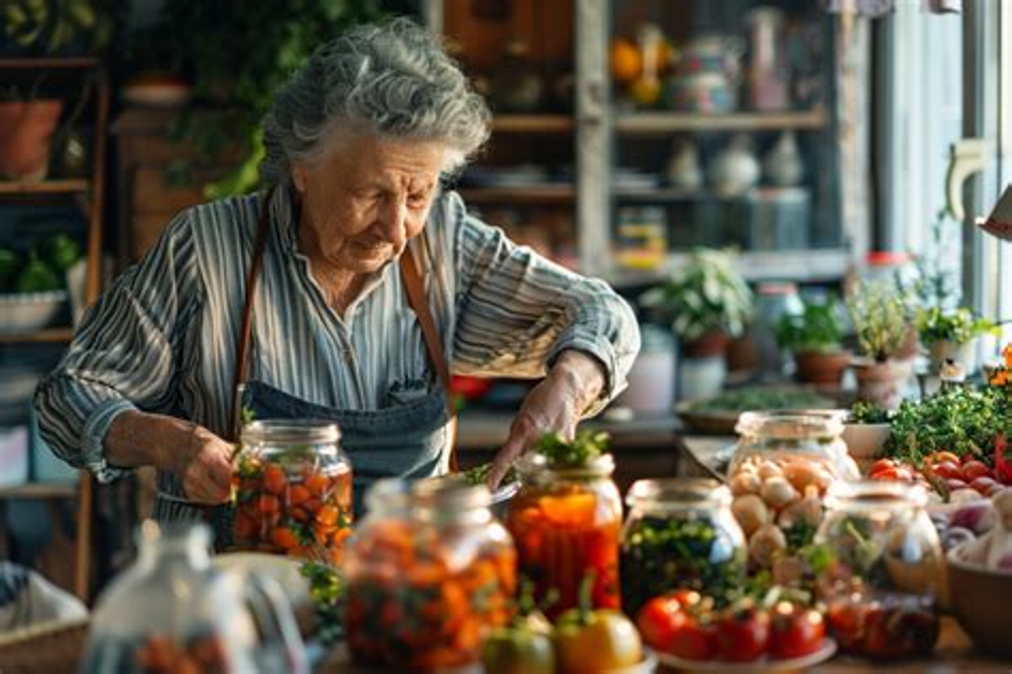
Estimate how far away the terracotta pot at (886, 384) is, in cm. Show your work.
Opposite edges: (854, 371), (913, 371)
Real size ≈ 13.6 cm
Size in pixels = 913 - 854 = 59 px
Focal length ≈ 1760 px
Depth = focal length × real size / size in pixels = 1760 × 13.6 / 59 = 405.7 cm
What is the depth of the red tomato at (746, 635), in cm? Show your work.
Opposite edges: (743, 601), (743, 662)
Real size ≈ 7.1 cm
Size in pixels = 662 - 601 = 61 px
Depth = focal length × real size / size in pixels = 1760 × 7.1 / 61 = 204.9 cm
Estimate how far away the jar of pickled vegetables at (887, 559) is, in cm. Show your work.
Opposite edges: (877, 480), (877, 658)
Real size ≈ 22.5 cm
Size in pixels = 658 - 480 = 178 px
Depth = focal length × real size / size in pixels = 1760 × 22.5 / 178 = 222.5 cm
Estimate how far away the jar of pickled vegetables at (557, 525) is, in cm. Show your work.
Opposite edges: (547, 460), (547, 615)
Real size ≈ 19.8 cm
Size in pixels = 615 - 460 = 155 px
Depth = focal length × real size / size in pixels = 1760 × 19.8 / 155 = 224.8 cm
